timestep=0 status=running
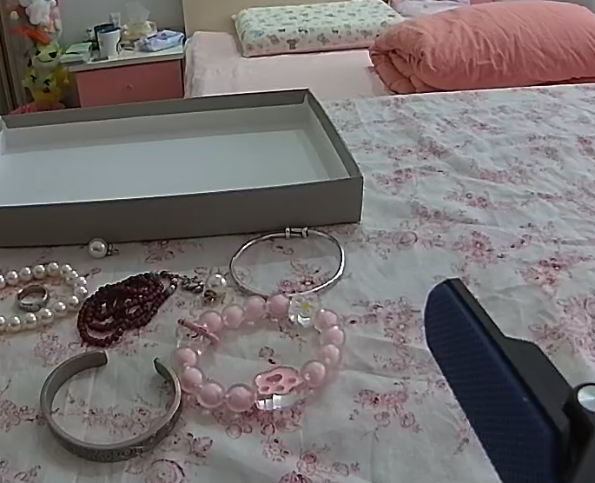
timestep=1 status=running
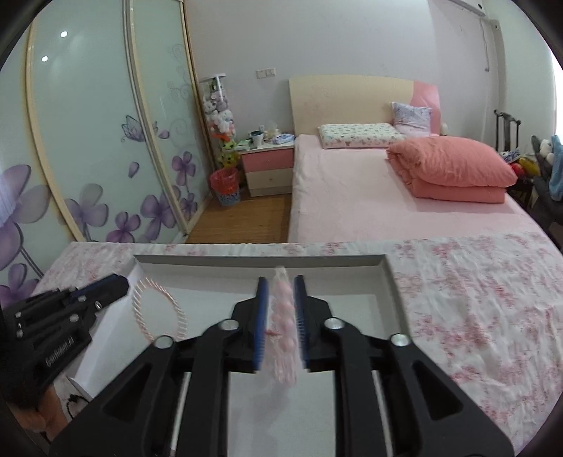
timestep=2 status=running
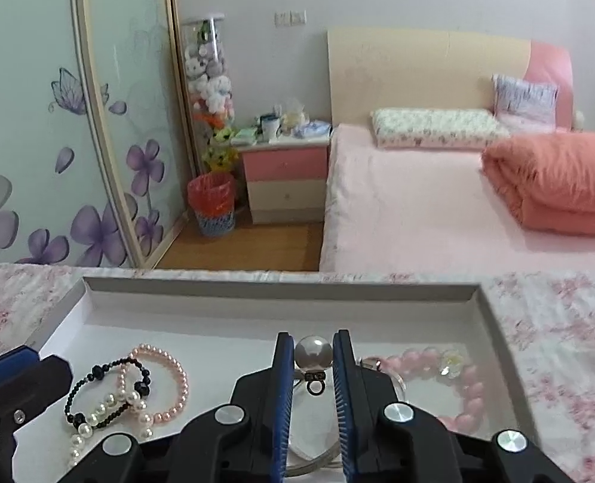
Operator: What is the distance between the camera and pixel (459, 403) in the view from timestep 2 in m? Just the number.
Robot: 0.184
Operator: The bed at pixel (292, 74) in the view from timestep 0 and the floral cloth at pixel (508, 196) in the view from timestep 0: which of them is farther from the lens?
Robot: bed
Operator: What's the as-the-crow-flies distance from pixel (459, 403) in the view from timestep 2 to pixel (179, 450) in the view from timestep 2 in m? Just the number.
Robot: 0.179
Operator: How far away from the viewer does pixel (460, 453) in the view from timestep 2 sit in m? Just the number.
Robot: 0.061
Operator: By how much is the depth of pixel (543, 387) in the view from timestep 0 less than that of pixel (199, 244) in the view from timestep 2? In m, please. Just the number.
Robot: 1.822
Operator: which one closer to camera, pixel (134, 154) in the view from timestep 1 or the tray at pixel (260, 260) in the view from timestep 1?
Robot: tray at pixel (260, 260) in the view from timestep 1
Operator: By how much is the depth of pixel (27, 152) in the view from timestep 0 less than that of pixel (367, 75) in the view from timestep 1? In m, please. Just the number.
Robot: 1.003
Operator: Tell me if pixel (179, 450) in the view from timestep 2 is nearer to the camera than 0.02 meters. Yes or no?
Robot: No
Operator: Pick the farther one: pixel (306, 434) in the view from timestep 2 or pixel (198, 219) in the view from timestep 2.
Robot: pixel (198, 219) in the view from timestep 2
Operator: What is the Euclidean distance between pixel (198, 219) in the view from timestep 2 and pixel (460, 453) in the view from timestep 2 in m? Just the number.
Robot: 1.975
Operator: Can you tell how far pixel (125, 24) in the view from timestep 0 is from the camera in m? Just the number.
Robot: 2.061
